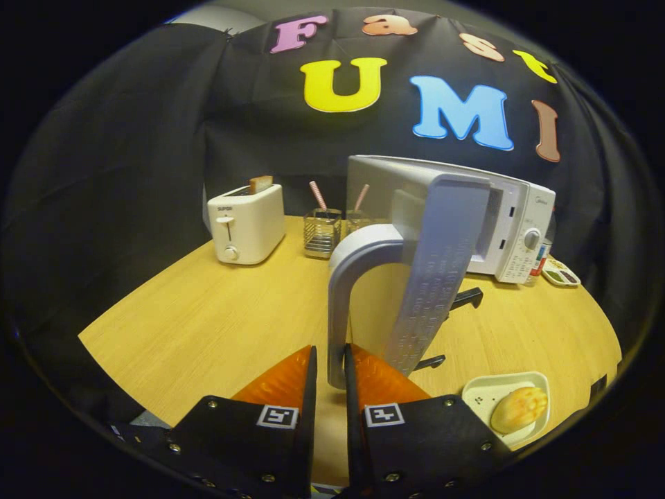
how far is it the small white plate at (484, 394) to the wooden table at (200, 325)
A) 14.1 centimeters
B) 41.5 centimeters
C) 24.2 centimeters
B) 41.5 centimeters
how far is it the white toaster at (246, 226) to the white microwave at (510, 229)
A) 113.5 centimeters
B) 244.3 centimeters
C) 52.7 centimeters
C) 52.7 centimeters
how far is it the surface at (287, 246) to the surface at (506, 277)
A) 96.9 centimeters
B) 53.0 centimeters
B) 53.0 centimeters
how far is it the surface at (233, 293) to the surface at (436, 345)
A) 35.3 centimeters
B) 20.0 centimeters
A) 35.3 centimeters
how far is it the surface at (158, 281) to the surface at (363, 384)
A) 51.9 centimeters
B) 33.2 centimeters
A) 51.9 centimeters
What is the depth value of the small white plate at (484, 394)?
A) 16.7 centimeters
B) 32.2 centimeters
A) 16.7 centimeters
